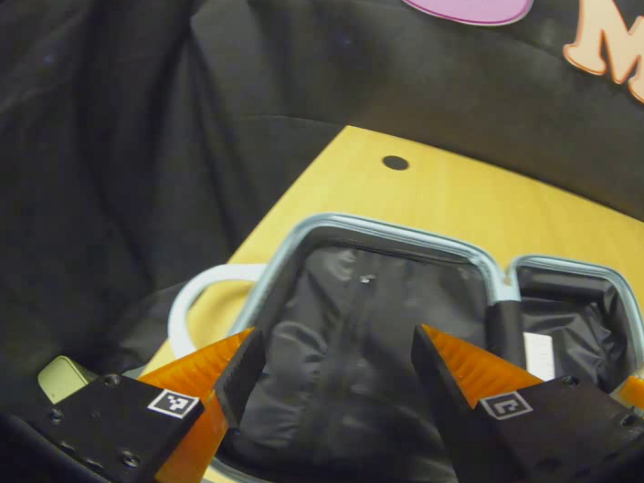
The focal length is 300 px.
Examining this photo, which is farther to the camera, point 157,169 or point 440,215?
point 157,169

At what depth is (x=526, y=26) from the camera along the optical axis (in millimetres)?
284

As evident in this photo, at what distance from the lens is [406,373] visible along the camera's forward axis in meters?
0.219

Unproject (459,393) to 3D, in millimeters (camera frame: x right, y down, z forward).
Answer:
(46, 62, 81)

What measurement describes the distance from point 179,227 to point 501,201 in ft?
2.489

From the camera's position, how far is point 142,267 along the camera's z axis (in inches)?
26.31

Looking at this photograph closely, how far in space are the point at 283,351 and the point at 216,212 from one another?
649 millimetres

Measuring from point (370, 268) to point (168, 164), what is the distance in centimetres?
55.4

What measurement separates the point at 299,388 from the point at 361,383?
50 mm

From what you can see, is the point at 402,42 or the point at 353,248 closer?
the point at 353,248

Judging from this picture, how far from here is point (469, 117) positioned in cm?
49.5

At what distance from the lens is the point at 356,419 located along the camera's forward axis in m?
0.190

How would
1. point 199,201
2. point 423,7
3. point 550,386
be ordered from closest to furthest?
point 550,386, point 423,7, point 199,201

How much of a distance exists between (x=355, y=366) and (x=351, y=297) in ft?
0.253

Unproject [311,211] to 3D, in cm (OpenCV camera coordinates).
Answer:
(-1.5, -4.9, 41.9)

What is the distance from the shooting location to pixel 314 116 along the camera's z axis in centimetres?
61.1

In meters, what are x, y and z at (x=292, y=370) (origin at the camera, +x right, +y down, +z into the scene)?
(-0.025, 0.120, 0.217)

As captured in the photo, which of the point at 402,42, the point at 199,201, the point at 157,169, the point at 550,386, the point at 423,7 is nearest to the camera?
the point at 550,386

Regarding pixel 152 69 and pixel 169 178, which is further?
pixel 169 178

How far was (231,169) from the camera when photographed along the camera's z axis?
742 mm

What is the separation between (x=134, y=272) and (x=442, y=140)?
841 millimetres

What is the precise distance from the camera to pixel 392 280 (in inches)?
11.26

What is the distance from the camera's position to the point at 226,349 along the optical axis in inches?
4.81
